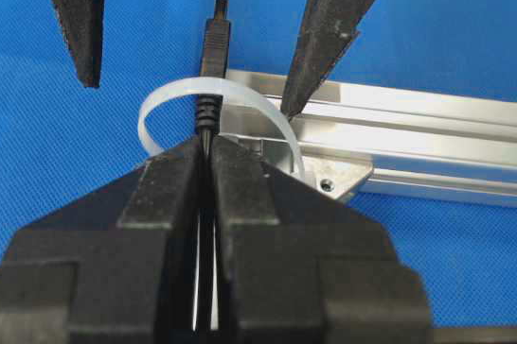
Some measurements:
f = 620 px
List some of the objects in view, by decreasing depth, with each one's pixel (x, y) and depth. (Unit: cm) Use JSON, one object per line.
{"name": "metal bracket", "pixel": [351, 137], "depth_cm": 21.1}
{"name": "white plastic zip tie", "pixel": [234, 91], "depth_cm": 14.8}

